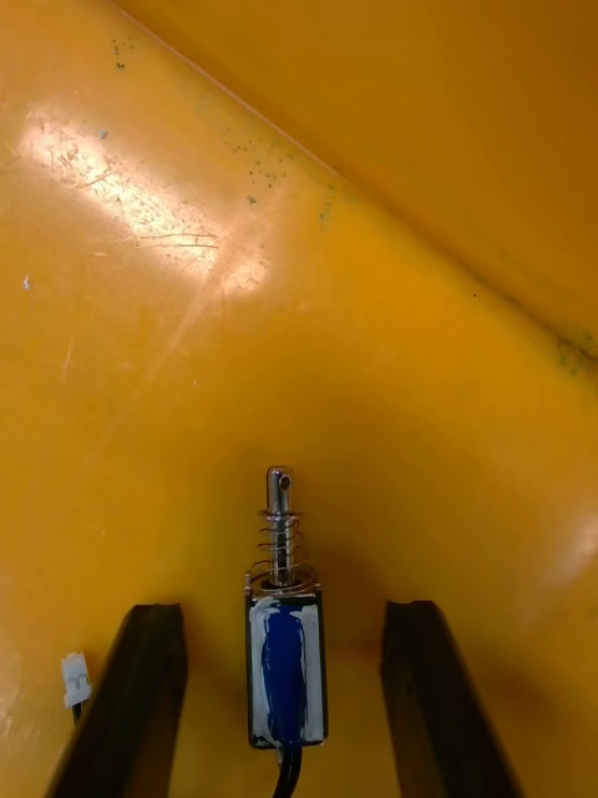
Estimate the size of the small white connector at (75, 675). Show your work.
Actual span: about 1.0 cm
Opposite edges: (74, 652), (78, 703)
Apparent span = sqrt((78 - 74)^2 + (703 - 652)^2) = 51 px
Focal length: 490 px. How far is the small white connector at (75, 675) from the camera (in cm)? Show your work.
Distance = focal length * actual span / apparent span = 490 * 1.0 / 51 = 9.6 cm
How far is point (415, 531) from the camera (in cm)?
10.8
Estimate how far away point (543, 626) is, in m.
0.111
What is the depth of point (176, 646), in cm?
9.2
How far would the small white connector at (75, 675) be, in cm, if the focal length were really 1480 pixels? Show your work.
Distance = focal length * actual span / apparent span = 1480 * 1.0 / 51 = 29.0 cm
